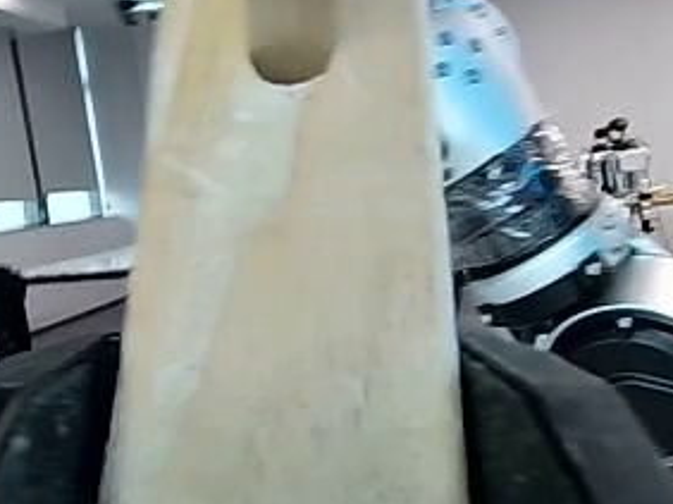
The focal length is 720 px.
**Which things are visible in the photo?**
A pale piece with an opening, dark gripper fingers, metallic robotic equipment and covered windows are visible.

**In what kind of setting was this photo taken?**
The photo was taken in an indoor room with pale walls and robotic equipment.

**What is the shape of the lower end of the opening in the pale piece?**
Rounded

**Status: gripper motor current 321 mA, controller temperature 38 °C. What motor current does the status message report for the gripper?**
321 mA

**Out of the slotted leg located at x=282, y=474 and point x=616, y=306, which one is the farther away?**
point x=616, y=306

